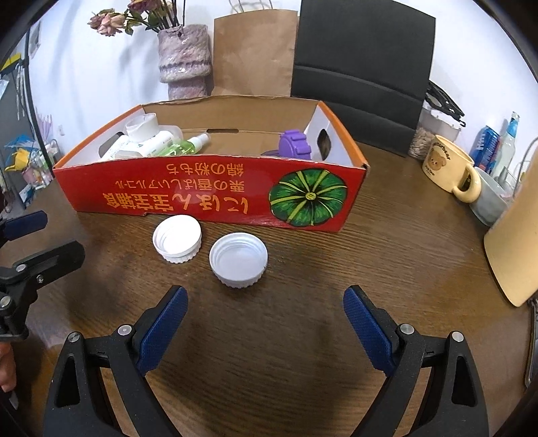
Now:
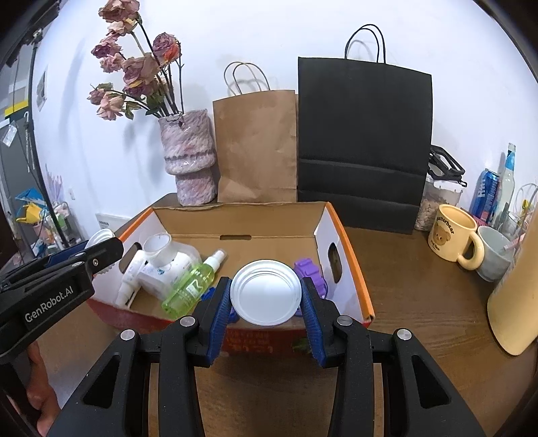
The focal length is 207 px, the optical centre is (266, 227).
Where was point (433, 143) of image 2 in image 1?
[432, 80]
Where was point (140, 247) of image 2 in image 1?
[122, 133]
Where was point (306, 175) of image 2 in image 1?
[300, 81]
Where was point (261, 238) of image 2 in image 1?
[248, 132]
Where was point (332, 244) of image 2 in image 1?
[322, 130]
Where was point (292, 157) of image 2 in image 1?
[288, 67]
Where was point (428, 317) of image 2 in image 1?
[425, 225]
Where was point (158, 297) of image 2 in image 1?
hidden
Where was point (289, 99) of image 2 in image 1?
[290, 18]
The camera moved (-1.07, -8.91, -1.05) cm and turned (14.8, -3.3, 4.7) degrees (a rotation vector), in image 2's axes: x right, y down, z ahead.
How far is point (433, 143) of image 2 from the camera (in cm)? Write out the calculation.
Same point in image 1: (432, 80)
Lens distortion: too large to triangulate
Estimated depth ≈ 32.7 cm
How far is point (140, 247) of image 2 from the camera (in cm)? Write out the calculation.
Same point in image 1: (122, 133)
Lens distortion: too large to triangulate
Estimated depth ≈ 29.9 cm
